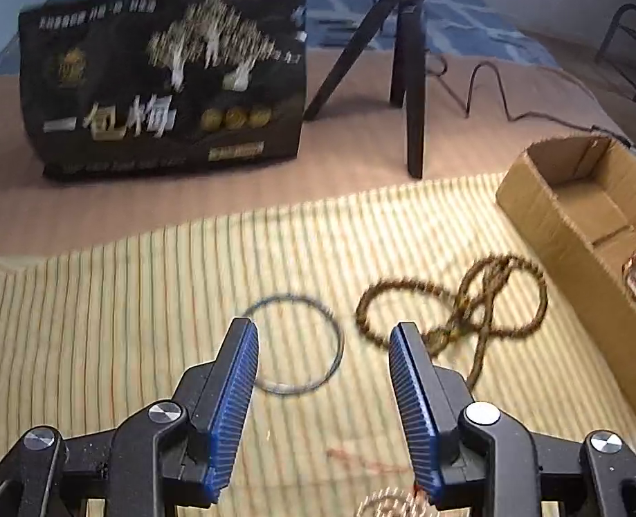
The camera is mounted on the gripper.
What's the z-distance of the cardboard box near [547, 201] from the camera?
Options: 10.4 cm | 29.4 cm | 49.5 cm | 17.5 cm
29.4 cm
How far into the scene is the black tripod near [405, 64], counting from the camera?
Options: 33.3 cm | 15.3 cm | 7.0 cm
33.3 cm
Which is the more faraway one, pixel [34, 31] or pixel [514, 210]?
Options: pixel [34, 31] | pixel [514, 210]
pixel [514, 210]
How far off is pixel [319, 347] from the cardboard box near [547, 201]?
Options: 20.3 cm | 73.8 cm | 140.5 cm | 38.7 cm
20.3 cm
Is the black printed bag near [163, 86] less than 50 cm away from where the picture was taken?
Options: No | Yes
Yes
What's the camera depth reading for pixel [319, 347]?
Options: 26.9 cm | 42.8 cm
26.9 cm
